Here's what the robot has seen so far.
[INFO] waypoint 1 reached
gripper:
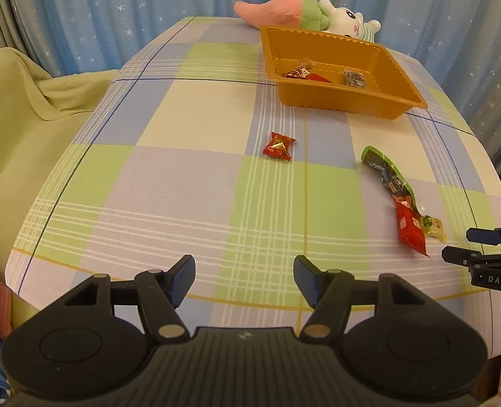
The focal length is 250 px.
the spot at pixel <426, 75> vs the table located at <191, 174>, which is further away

The spot at pixel <426, 75>

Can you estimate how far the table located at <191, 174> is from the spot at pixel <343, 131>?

230 mm

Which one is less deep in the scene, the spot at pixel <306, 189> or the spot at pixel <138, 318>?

The spot at pixel <138, 318>

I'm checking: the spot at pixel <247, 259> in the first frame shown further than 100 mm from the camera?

Yes

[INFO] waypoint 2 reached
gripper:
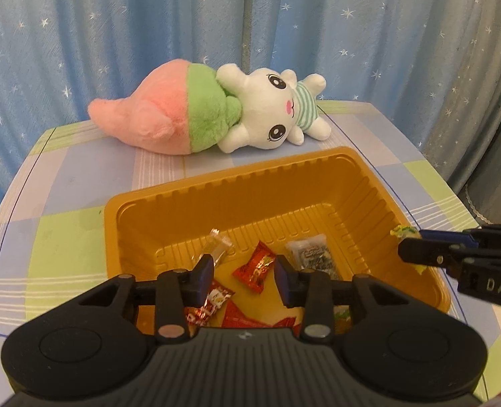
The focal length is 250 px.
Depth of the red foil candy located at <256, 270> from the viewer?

231 mm

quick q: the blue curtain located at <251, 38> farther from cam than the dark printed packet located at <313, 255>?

Yes

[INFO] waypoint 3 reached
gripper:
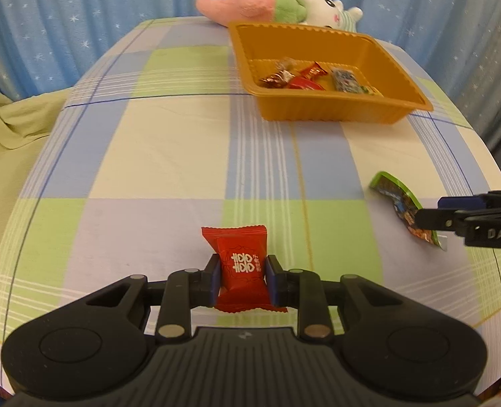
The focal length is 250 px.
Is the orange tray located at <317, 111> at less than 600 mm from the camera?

Yes

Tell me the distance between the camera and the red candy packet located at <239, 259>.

148 mm

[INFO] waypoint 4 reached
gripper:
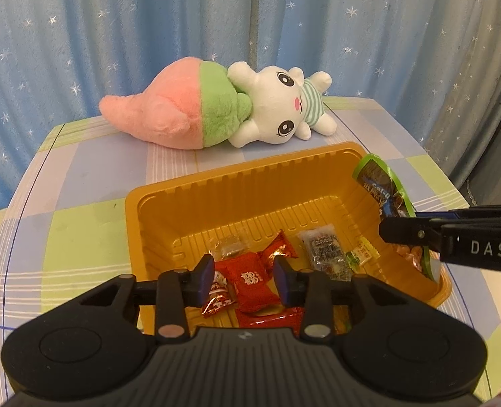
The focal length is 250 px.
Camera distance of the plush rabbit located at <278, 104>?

335 mm

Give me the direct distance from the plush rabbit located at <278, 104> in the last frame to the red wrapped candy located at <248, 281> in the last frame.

243 mm

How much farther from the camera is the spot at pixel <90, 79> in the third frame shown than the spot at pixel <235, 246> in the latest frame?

90 mm

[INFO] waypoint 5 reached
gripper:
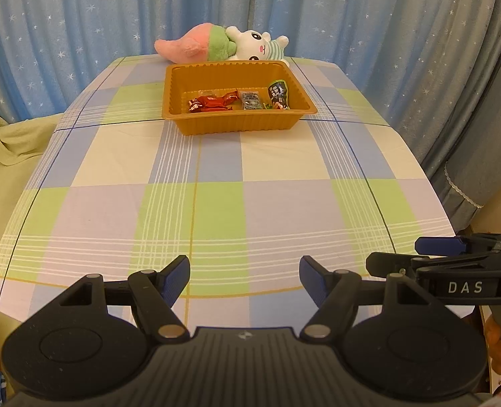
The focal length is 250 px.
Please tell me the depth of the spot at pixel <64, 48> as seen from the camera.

619 mm

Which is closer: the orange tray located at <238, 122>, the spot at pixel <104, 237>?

The spot at pixel <104, 237>

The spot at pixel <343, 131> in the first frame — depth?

346 mm

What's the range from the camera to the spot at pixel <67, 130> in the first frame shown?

803 mm

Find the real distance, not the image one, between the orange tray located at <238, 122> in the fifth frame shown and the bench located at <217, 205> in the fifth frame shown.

168 mm

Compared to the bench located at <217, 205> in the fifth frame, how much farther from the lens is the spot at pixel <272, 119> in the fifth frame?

85 mm

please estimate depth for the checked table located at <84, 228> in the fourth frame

271 mm

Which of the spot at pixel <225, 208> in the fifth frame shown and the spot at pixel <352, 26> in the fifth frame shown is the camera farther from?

The spot at pixel <352, 26> in the fifth frame shown

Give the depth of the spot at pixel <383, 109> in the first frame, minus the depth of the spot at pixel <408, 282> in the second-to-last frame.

123 mm

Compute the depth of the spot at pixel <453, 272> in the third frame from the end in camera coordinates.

205 mm

